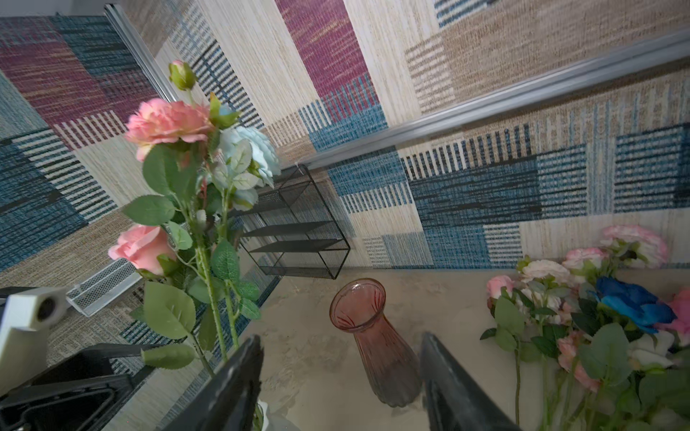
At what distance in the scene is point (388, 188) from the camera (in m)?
0.64

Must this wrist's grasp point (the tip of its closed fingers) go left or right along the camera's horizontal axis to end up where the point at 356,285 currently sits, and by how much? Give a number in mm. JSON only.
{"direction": "right", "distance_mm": 28}

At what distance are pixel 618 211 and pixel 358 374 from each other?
587 mm

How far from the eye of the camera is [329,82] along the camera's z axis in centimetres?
54.1

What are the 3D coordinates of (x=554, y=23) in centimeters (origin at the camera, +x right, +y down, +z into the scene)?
(31.4, -26.0, 35.5)

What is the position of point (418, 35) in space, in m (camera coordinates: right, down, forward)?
(0.138, -0.294, 0.429)

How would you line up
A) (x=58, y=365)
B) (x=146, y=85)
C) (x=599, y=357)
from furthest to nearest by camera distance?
(x=146, y=85) → (x=599, y=357) → (x=58, y=365)

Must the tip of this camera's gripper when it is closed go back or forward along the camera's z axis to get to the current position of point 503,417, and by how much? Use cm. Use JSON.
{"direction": "back", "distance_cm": 3.5}

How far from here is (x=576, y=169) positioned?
445 millimetres

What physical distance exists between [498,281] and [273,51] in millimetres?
681

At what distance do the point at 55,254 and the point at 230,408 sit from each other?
79.7 cm

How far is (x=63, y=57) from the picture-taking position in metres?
0.60

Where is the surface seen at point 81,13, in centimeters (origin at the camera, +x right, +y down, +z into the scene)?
(-68.6, -49.3, 64.1)

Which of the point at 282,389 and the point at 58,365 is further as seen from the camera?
the point at 282,389

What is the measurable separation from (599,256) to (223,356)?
2.005ft

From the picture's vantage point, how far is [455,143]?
511 mm

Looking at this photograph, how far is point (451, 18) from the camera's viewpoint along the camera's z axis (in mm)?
398

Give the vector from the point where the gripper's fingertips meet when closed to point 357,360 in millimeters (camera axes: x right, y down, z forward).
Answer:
(38, 267, 463)

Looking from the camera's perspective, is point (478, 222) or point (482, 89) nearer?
point (482, 89)

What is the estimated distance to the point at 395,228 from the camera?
2.294 feet

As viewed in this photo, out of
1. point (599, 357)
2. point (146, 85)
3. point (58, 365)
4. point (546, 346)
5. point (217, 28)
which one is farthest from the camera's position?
point (146, 85)

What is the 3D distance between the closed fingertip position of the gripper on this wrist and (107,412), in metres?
0.25

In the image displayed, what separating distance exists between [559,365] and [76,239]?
3.379 ft

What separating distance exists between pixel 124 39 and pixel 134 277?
64.3 cm

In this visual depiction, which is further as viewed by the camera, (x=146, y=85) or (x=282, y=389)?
(x=146, y=85)

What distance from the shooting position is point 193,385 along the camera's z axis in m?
0.75

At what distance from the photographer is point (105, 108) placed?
65.9 cm
